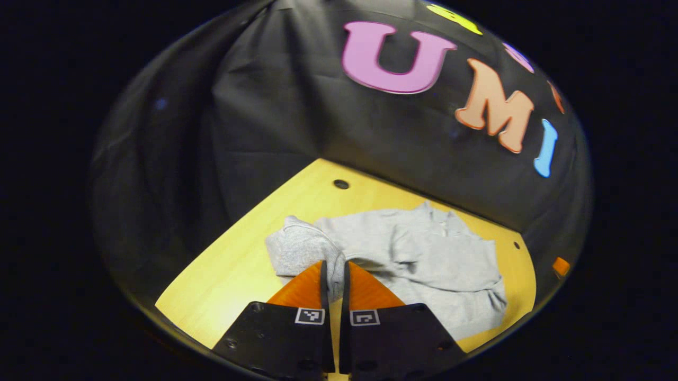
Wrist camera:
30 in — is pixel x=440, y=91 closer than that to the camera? yes
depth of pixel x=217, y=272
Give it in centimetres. 20.1 cm
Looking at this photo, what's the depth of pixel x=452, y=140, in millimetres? 410 mm
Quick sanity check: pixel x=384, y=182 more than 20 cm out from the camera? yes
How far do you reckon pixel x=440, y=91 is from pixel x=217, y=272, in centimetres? 70.0 cm
